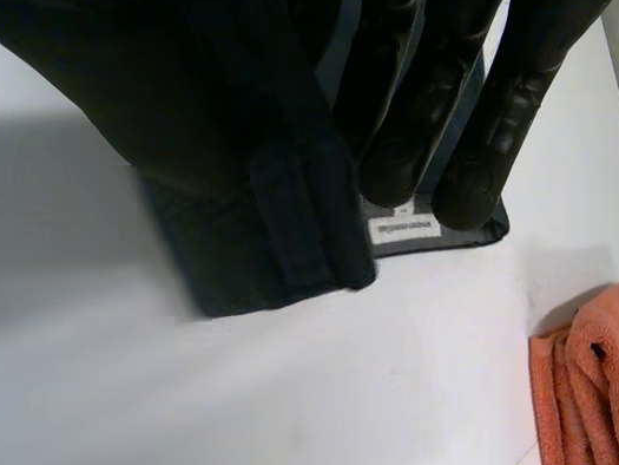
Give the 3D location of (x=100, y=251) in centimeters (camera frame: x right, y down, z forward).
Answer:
(-9.0, 0.8, 20.4)

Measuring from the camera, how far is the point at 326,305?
0.27 m

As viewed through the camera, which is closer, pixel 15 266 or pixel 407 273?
pixel 15 266

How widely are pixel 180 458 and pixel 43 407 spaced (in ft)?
0.21

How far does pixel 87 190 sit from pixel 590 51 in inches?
25.37

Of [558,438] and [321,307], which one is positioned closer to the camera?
[321,307]

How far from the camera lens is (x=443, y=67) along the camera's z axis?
4.73 inches

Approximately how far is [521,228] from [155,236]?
0.33 metres

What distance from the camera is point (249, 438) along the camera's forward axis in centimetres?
23.5

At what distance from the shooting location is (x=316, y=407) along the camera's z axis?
0.26 metres

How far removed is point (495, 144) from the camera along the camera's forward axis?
4.52 inches

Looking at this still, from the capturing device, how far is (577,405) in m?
0.37

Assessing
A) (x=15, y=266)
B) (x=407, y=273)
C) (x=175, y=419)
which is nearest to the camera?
(x=15, y=266)

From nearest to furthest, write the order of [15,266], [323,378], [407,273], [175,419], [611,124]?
[15,266] < [175,419] < [323,378] < [407,273] < [611,124]

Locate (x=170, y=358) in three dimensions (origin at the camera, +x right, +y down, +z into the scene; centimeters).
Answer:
(-6.4, 5.8, 21.6)

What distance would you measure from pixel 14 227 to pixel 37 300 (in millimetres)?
30

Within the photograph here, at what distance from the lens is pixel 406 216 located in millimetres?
323

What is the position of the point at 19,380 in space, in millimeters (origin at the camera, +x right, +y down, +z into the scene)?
(-111, 57, 182)

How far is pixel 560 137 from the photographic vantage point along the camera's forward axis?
49.4 centimetres

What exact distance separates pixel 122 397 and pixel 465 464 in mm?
248

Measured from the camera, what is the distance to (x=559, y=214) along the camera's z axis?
1.533 feet

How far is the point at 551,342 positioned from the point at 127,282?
1.146ft

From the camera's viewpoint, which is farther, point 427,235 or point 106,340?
point 427,235
